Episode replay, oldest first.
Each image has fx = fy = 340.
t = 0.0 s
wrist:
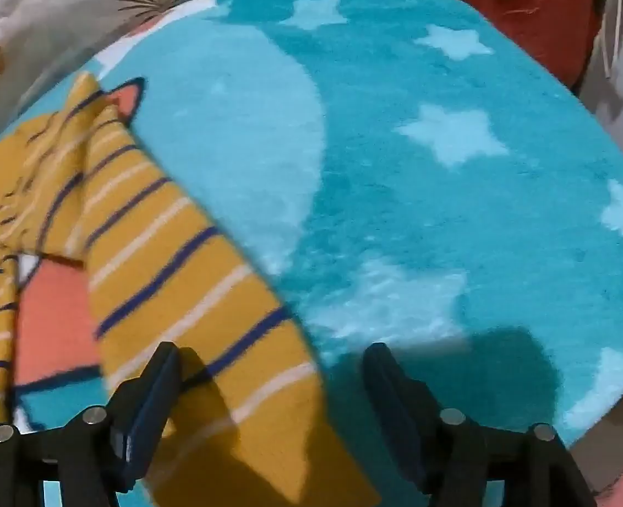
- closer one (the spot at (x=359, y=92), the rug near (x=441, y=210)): The rug near (x=441, y=210)
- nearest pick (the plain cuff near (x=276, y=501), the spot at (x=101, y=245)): The plain cuff near (x=276, y=501)
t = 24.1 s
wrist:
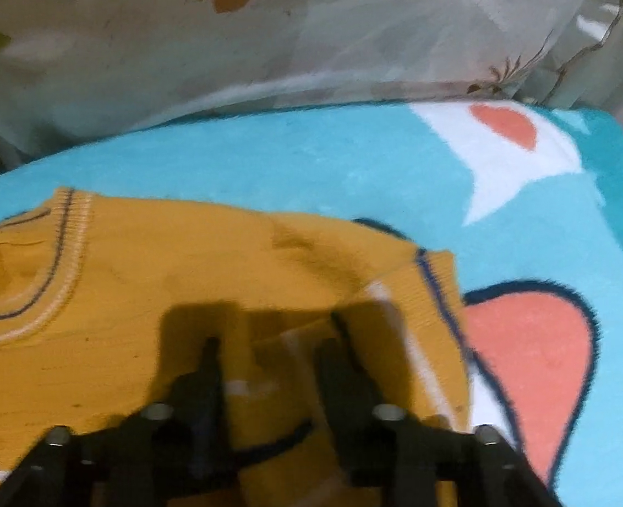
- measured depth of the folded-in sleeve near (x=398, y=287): 11.9 centimeters
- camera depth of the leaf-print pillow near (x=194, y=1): 10.2 centimeters
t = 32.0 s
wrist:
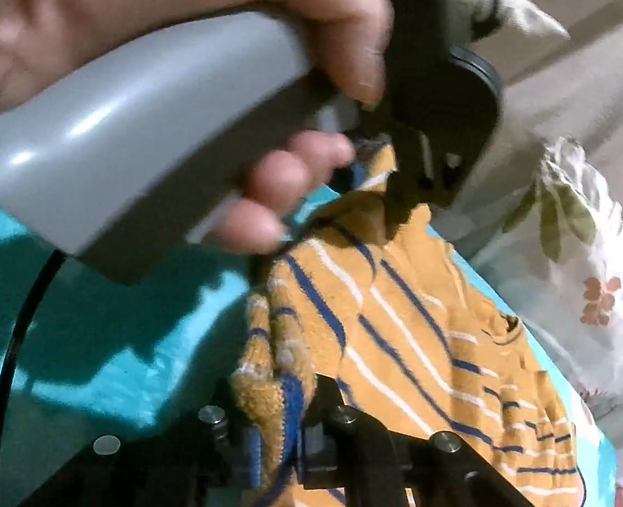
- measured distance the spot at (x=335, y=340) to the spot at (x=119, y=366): 10.0 centimeters
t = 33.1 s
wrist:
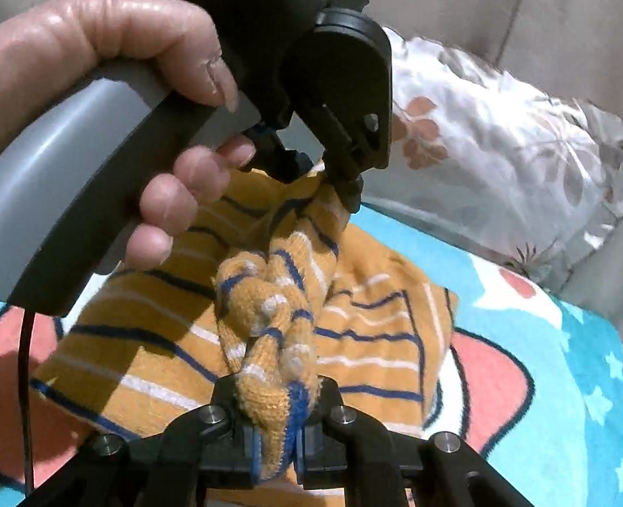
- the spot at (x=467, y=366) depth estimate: 26.8 centimeters
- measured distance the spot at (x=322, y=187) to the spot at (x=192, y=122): 11.3 centimeters
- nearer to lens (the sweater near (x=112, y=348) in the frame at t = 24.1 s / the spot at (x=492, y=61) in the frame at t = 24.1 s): The sweater near (x=112, y=348) in the frame at t = 24.1 s
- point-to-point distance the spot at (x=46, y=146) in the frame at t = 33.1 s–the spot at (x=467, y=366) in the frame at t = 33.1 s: 31.6 centimeters
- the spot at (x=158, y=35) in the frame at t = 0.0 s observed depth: 25.1 centimeters
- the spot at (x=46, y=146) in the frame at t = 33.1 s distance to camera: 5.6 centimeters
